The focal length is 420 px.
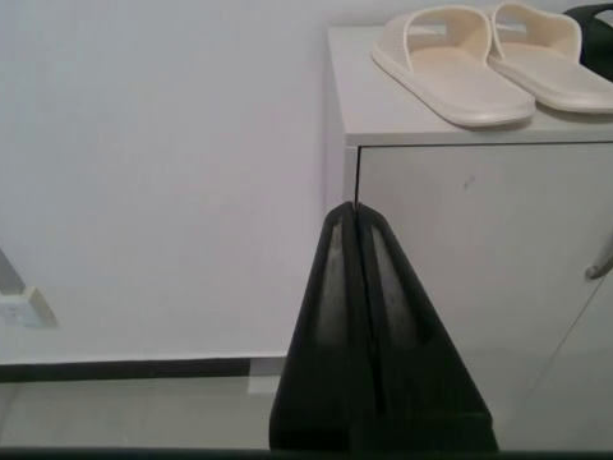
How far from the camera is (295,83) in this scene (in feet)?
1.363

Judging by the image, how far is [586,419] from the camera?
1.506ft

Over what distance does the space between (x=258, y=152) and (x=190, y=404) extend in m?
0.461

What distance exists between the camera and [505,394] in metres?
0.412

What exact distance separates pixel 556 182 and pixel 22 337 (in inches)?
29.12

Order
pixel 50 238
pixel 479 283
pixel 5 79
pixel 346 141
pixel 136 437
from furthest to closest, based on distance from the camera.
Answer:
pixel 136 437
pixel 50 238
pixel 5 79
pixel 479 283
pixel 346 141

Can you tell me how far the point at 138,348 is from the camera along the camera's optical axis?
2.203 feet

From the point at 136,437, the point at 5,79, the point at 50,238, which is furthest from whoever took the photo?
the point at 136,437

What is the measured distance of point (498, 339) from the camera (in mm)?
343

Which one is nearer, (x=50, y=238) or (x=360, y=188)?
(x=360, y=188)

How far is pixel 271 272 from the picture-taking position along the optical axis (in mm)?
571

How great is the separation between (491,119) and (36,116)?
0.437m

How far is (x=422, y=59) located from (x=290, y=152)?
212mm

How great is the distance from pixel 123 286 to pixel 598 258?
552 mm

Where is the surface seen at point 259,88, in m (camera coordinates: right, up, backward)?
(-0.047, 0.141, -0.420)

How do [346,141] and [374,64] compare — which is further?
[374,64]

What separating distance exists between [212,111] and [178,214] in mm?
140

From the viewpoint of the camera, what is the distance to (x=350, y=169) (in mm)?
226

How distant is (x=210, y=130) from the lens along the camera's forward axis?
446mm

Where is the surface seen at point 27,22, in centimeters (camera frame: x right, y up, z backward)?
(-25.1, 18.7, -38.0)

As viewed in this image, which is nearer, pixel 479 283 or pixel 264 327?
pixel 479 283

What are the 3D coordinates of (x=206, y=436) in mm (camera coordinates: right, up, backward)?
(-160, -328, -657)

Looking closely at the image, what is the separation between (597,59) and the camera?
26.7cm
